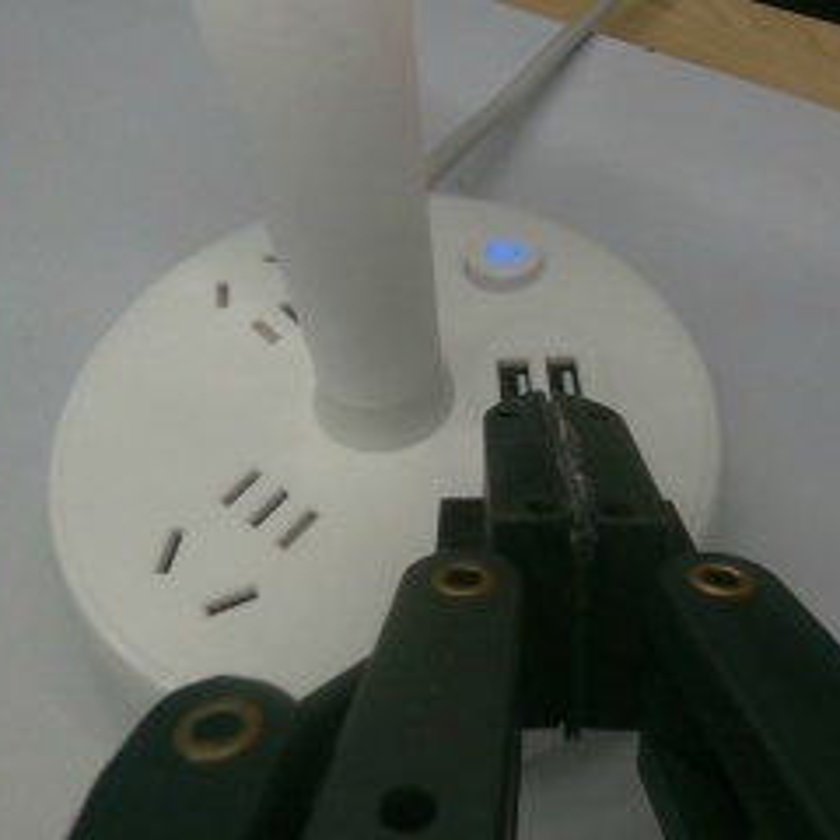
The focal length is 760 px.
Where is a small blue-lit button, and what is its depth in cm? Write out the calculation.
Position in the image: (505, 260)
Edge pixels: (467, 262), (540, 262)
Span in the image = 540 - 467 = 73 px
True span ≈ 1.5 cm
Depth = focal length * true span / span in the image = 760 * 1.5 / 73 = 15.6 cm
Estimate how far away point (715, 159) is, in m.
0.222
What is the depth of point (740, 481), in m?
0.157
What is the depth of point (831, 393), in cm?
17.0
